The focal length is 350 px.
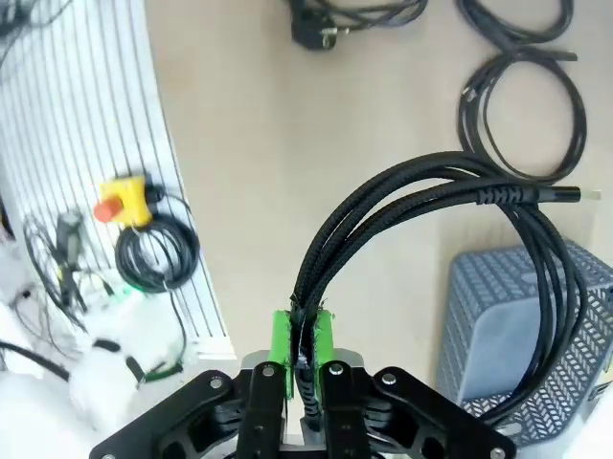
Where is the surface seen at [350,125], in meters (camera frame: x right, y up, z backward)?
(0.045, 0.116, -0.345)

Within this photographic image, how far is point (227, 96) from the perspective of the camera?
1.119ft

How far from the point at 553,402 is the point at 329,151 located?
1.737 ft

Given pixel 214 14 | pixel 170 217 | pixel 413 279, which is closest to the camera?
pixel 214 14

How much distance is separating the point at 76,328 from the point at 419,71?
0.863 metres

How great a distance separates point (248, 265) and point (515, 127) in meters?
0.358

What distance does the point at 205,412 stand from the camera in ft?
0.284

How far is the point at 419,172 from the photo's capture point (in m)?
0.119

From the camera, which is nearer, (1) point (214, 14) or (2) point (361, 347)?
(1) point (214, 14)

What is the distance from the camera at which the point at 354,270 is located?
16.32 inches

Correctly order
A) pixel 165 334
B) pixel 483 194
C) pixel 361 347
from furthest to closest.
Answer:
pixel 165 334
pixel 361 347
pixel 483 194

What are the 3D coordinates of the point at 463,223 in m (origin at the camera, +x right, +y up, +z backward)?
(0.183, 0.016, -0.378)

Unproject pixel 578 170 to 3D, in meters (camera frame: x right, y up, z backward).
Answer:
(0.342, 0.084, -0.333)

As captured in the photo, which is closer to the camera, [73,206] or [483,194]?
[483,194]

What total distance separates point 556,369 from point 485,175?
0.501 m

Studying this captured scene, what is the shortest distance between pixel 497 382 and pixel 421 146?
16.02 inches

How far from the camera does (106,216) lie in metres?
0.465

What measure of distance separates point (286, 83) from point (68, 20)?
0.471 meters

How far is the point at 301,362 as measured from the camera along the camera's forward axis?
135 millimetres

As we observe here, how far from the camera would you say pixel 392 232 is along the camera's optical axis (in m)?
0.390

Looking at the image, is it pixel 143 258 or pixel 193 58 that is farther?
pixel 143 258

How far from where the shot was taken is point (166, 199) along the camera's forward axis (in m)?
0.551

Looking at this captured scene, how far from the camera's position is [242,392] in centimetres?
9.6
